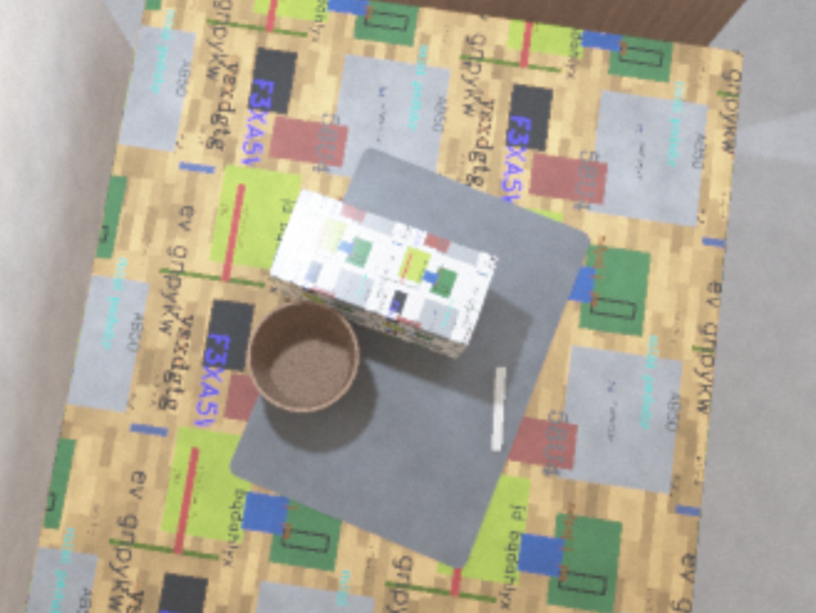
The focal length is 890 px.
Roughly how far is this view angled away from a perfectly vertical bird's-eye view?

9°

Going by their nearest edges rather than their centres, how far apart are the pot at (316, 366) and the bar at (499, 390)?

18.8 cm

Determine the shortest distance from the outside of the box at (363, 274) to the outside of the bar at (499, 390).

5.5 cm

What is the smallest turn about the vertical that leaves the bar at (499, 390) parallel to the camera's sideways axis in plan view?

86°

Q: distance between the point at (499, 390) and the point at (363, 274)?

26.8 cm

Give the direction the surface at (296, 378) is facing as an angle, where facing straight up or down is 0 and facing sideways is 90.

0°

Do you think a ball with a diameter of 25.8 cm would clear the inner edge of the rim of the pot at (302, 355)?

no

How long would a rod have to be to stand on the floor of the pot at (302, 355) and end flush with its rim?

10.2 cm

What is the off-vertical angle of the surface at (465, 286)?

90°

